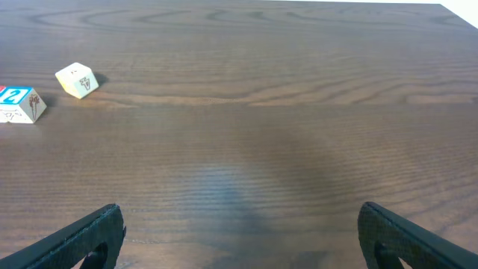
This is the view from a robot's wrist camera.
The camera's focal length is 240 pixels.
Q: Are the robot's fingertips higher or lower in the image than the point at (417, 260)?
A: Higher.
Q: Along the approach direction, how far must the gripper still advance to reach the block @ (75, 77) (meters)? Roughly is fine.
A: 0.22 m.
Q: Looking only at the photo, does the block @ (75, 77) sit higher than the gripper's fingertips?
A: Yes.
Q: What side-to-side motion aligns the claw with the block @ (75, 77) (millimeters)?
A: Left 199 mm.
